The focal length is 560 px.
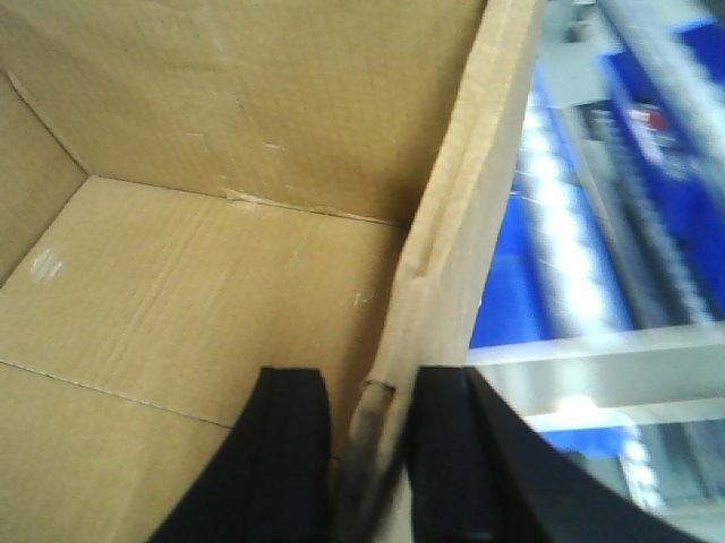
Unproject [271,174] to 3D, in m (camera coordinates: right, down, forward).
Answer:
(-0.054, -0.048, 0.337)

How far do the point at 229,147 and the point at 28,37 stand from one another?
12.0 centimetres

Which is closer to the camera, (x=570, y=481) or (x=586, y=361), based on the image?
(x=570, y=481)

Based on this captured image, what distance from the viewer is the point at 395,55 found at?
0.249 m

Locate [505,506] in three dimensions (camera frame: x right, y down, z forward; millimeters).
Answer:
(19, 34, 76)

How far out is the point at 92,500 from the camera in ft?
0.921

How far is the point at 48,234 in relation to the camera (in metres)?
0.387

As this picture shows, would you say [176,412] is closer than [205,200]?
Yes

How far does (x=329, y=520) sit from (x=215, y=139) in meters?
0.288

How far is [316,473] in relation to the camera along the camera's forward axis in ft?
0.274

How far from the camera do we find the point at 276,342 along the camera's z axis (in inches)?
12.52

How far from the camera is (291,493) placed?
0.256 feet

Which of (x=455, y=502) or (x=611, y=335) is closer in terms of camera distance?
(x=455, y=502)

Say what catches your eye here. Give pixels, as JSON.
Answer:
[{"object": "steel rail", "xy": [589, 375]}]

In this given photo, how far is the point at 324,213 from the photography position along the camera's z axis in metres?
0.363

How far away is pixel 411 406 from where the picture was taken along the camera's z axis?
10.4 cm

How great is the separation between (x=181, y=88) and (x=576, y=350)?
0.905ft

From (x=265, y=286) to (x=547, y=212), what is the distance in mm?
233
